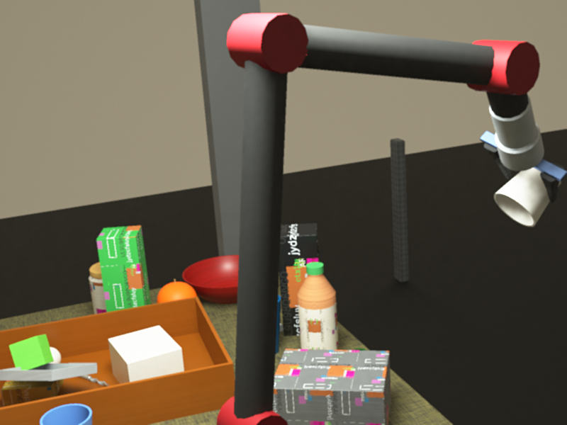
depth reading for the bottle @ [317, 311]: 1.4 m
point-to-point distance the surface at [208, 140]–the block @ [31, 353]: 1.5 m
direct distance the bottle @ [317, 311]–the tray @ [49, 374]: 0.4 m
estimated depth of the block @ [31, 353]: 1.3 m
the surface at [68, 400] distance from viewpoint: 1.2 m
